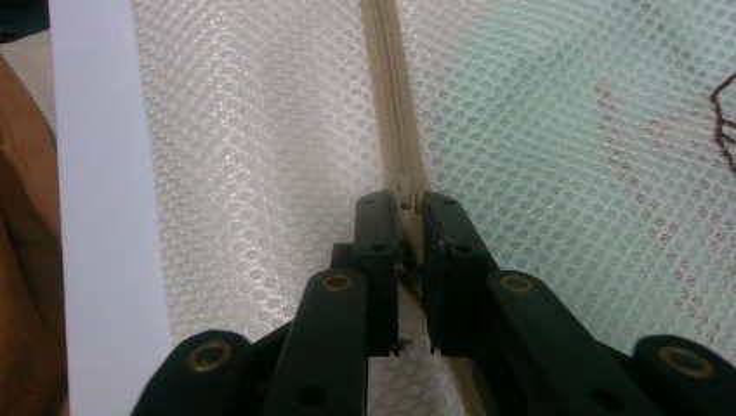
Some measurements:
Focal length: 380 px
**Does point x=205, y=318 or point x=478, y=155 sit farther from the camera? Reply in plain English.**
The farther one is point x=478, y=155.

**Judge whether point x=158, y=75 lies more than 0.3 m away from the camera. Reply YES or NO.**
NO

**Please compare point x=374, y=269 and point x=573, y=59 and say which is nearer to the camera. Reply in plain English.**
Point x=374, y=269 is closer.

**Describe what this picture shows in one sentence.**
A black two-fingered gripper is positioned at a beige zipper running through pale mesh fabric, with a white strip and some orange-brown material at the left.

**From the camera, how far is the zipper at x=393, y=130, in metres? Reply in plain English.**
I'd estimate 0.107 m.

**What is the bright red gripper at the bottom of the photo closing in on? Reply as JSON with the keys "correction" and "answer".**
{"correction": "The gripper is black, not bright red.", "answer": "a beige zipper"}

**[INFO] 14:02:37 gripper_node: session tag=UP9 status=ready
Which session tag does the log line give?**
The tag is UP9.

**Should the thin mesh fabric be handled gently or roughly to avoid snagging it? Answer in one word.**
Gently

